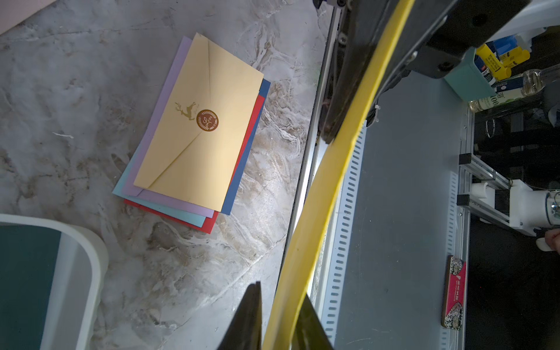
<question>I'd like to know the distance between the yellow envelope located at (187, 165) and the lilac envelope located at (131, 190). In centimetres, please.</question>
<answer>7.0</answer>
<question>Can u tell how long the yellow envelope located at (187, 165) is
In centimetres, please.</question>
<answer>22.3</answer>
